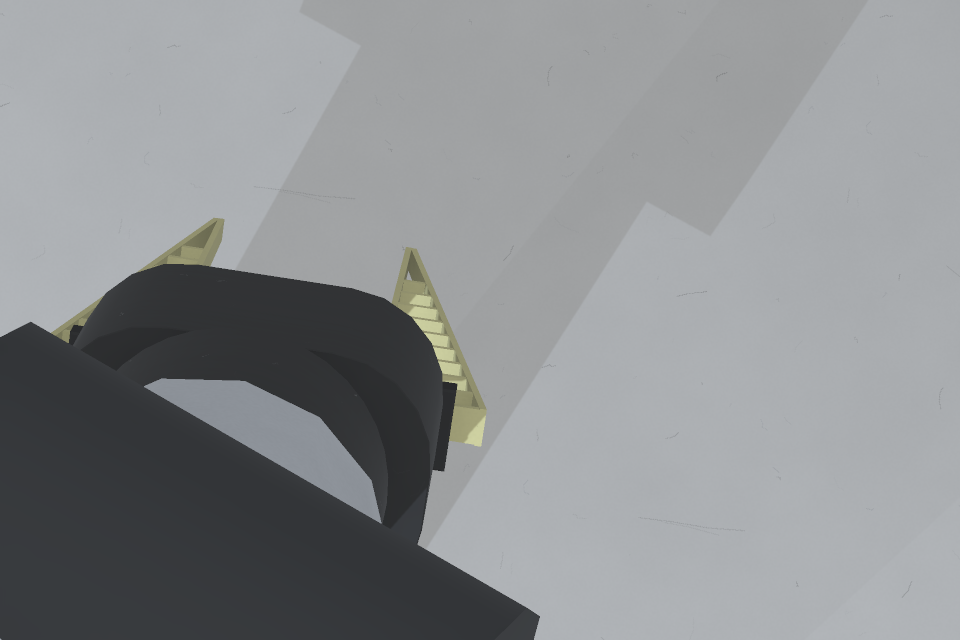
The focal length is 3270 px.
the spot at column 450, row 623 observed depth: 528 mm
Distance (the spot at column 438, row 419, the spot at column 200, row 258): 125 mm
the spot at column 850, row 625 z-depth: 990 mm
